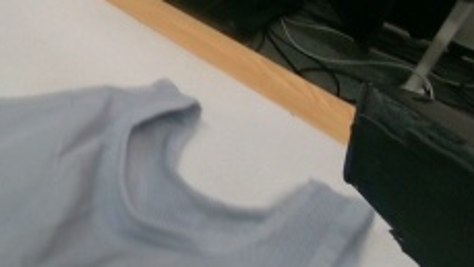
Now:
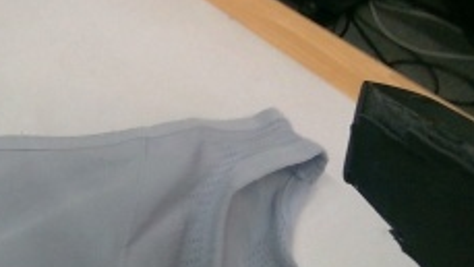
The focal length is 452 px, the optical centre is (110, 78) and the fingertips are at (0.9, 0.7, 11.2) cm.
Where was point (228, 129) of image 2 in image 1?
[131, 90]
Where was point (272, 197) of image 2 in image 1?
[164, 137]
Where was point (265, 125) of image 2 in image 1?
[159, 88]
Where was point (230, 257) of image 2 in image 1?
[133, 171]
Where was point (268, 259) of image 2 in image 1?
[159, 171]
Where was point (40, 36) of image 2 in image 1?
out of view
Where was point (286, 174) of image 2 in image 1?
[174, 122]
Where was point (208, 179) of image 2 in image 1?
[116, 121]
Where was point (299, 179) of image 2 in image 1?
[183, 124]
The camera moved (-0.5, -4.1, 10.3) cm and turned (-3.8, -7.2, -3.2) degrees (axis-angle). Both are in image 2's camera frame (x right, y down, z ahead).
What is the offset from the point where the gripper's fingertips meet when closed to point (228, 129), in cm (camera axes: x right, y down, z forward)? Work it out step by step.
Same point in image 1: (131, 90)
Lens distortion: small
Without the rotation = (131, 90) rotated by (3.8, 7.2, 3.2) degrees = (189, 63)
Disparity in y = 63 − 129 = -66 px
Pixels from centre = 63 − 78 = -15 px
Depth = (focal length × move down − pixels from centre × move ahead) / disparity = (452 × (-4.1) − (-15) × 10.3) / (-66) = (-1853.2 − (-154.5)) / (-66) = -1698.7 / (-66) = 25.7 cm
Right of the camera = (x − centre x) × depth / focal length = (228 − 110) × 25.7 / 452 = 6.7 cm
Down from the camera = (y − centre y) × depth / focal length = (129 − 78) × 25.7 / 452 = 2.9 cm
From the fingertips = (right, down, depth) − fingertips = (6.7, 2.9, 25.7) − (0.9, 0.7, 11.2) = (5.8, 2.2, 14.5) cm
Is that point where the fingertips would close? no
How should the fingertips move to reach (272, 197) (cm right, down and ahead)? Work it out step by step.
Same point in image 1: (164, 137)
Lens distortion: small
Without the rotation = (164, 137) rotated by (3.8, 7.2, 3.2) degrees = (220, 112)
Disparity in y = 112 − 197 = -85 px
Pixels from centre = 112 − 78 = 34 px
Depth = (focal length × move down − pixels from centre × move ahead) / disparity = (452 × (-4.1) − 34 × 10.3) / (-85) = (-1853.2 − 350.2) / (-85) = -2203.4 / (-85) = 25.9 cm
Right of the camera = (x − centre x) × depth / focal length = (272 − 110) × 25.9 / 452 = 9.3 cm
Down from the camera = (y − centre y) × depth / focal length = (197 − 78) × 25.9 / 452 = 6.8 cm
From the fingertips = (right, down, depth) − fingertips = (9.3, 6.8, 25.9) − (0.9, 0.7, 11.2) = (8.4, 6.1, 14.7) cm
Is that point where the fingertips would close? no
